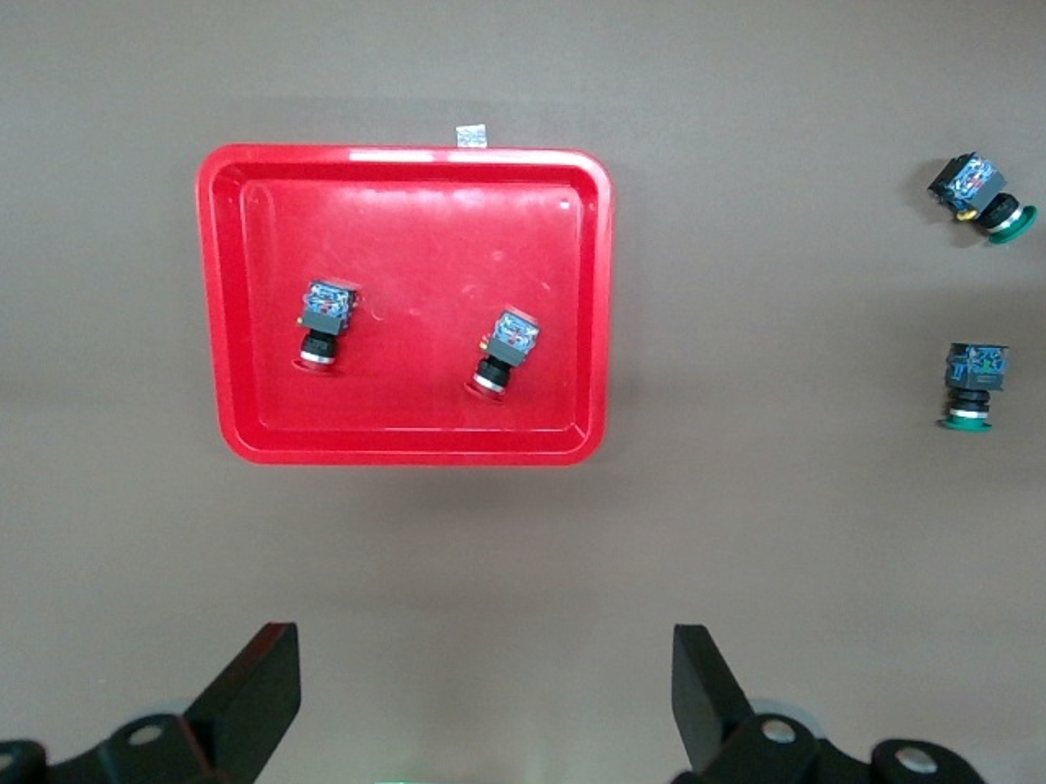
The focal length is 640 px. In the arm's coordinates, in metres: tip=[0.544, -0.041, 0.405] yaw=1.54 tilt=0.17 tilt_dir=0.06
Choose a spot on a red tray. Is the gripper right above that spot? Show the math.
Red tray: at (448, 237)
Going straight down, the gripper lands at: (507, 358)
Error right in the picture ≈ -0.047 m
Error up in the picture ≈ 0.099 m
Picture right, in the arm's axes = (cos(yaw), sin(yaw)) = (cos(1.54), sin(1.54)) = (0.031, 1.000)
Picture up, in the arm's axes = (-sin(yaw), cos(yaw)) = (-1.000, 0.031)
Move = error right × picture right + error up × picture up = -0.047 × (0.031, 1.000) + 0.099 × (-1.000, 0.031) = (-0.100, -0.044) m
Goal = tip + move = (0.544, -0.041) + (-0.100, -0.044) = (0.444, -0.085) m
Length of the move = √((-0.100)² + (-0.044)²) = 0.109 m
Lined up (within 0.02 m)? 0.109 ≥ 0.02, so no
